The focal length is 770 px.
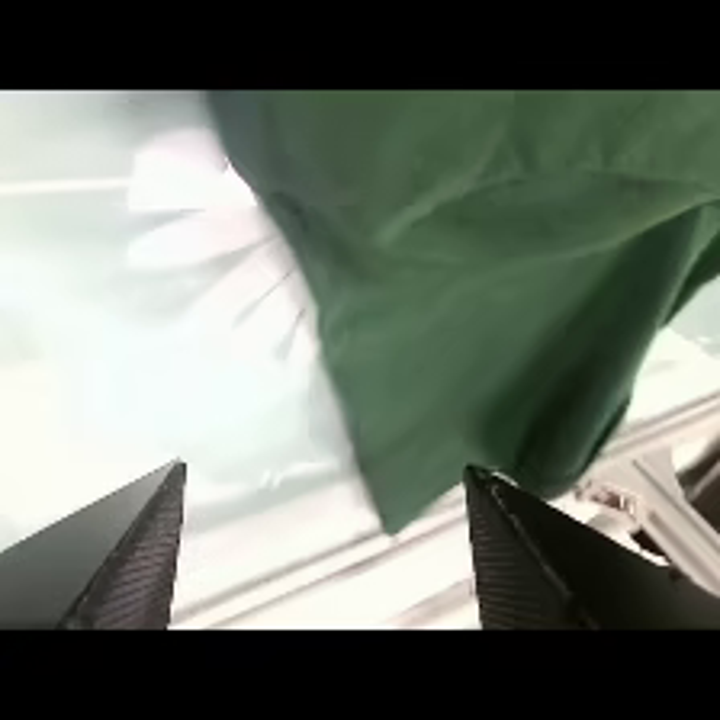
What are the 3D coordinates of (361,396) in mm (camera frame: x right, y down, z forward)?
(9, 8, 260)

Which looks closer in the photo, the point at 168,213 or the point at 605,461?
the point at 168,213

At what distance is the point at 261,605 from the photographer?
34.2 centimetres

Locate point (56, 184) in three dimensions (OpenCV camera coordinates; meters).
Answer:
(-0.052, -0.035, 0.145)

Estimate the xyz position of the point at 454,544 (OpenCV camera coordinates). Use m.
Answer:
(0.066, 0.096, 0.429)

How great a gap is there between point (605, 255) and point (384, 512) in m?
0.142

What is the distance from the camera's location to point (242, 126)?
0.156 metres

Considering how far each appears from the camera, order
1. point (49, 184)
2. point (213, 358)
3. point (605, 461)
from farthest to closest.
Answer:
point (605, 461) > point (213, 358) > point (49, 184)

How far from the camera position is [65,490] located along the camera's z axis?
21.0 centimetres

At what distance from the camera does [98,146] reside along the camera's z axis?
0.144 meters

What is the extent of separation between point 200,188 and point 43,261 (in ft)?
0.116

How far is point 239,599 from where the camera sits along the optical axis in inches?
12.73

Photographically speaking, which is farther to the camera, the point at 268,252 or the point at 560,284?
the point at 560,284

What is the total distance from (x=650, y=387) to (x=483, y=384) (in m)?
0.158

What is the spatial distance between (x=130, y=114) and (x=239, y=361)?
83 millimetres

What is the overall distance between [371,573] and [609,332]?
0.166 m

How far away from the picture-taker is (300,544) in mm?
318

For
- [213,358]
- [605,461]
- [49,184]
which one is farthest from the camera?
[605,461]

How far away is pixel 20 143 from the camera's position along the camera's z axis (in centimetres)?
13.5

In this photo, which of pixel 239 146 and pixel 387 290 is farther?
pixel 387 290

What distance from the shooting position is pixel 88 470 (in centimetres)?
20.8

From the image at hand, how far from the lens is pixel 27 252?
152 mm

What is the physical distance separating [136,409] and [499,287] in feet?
0.410
